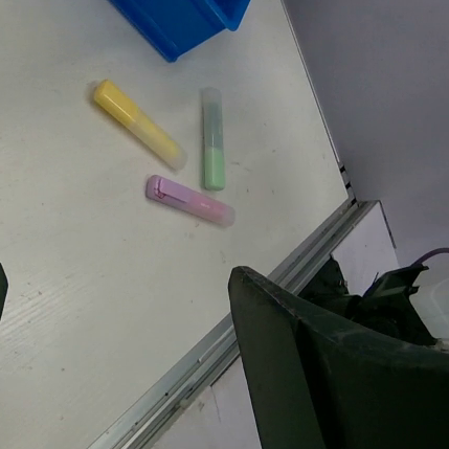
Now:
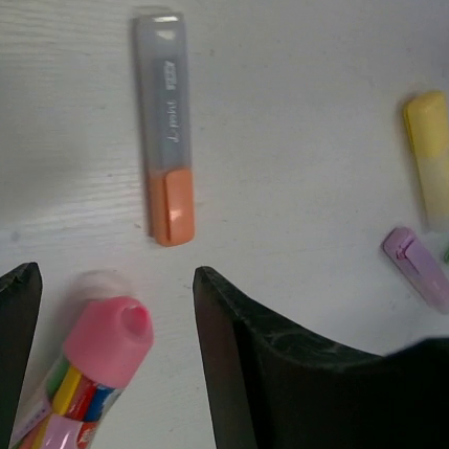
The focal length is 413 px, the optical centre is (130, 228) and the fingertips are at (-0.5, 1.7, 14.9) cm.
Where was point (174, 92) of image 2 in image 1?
out of view
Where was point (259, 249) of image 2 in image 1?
[44, 234]
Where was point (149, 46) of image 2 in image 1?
out of view
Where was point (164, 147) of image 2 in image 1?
out of view
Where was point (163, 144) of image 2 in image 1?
out of view
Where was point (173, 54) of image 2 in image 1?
out of view
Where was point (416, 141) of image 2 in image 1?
[115, 115]
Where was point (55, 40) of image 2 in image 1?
out of view
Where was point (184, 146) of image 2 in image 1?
out of view
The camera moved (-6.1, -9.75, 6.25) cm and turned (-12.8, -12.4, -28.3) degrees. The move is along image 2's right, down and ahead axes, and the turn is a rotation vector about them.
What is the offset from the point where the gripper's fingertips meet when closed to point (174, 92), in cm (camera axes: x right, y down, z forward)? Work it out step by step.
Match in image 1: out of view, so can't triangulate
Estimated depth ≈ 19.8 cm
Right of the camera = (x − centre x) × depth / focal length = (174 − 130) × 19.8 / 413 = 2.1 cm
Down from the camera = (y − centre y) × depth / focal length = (92 − 228) × 19.8 / 413 = -6.5 cm
From the fingertips = (right, down, depth) − fingertips = (2.1, -6.5, 19.8) − (-0.5, 1.7, 14.9) = (2.6, -8.2, 4.9) cm
If I closed now, would that point be between the fingertips? no
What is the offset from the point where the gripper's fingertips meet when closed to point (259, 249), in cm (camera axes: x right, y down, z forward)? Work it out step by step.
Match in image 1: (44, 234)
Lens distortion: small
Without the rotation = (44, 234) rotated by (12.8, 12.4, 28.3) degrees = (160, 124)
Disparity in y = 124 − 249 = -125 px
Pixels from centre = 124 − 228 = -104 px
Depth = (focal length × move down − pixels from centre × move ahead) / disparity = (413 × (-9.75) − (-104) × 6.25) / (-125) = (-4026.75 − (-650)) / (-125) = -3376.75 / (-125) = 27.0 cm
Right of the camera = (x − centre x) × depth / focal length = (259 − 130) × 27.0 / 413 = 8.4 cm
Down from the camera = (y − centre y) × depth / focal length = (249 − 228) × 27.0 / 413 = 1.4 cm
From the fingertips = (right, down, depth) − fingertips = (8.4, 1.4, 27.0) − (-0.5, 1.7, 14.9) = (8.9, -0.3, 12.1) cm
If I closed now, would that point be between the fingertips? no
